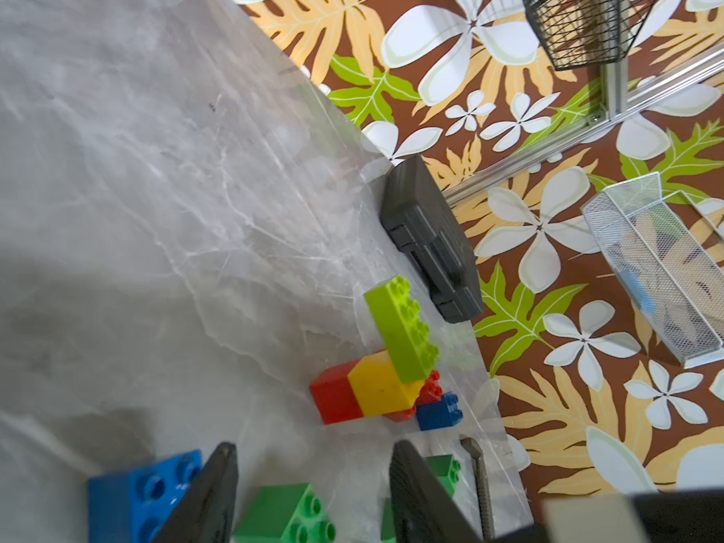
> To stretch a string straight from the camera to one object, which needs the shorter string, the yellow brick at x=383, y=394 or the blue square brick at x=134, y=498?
the blue square brick
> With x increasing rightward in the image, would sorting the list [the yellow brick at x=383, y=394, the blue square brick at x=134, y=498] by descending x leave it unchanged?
yes
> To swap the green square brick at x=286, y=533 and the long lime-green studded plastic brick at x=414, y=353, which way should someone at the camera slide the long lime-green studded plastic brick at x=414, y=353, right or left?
left
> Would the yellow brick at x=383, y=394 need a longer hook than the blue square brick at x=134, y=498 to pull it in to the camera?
yes
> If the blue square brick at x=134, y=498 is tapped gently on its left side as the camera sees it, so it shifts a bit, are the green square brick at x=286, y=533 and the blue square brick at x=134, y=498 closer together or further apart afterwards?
closer together
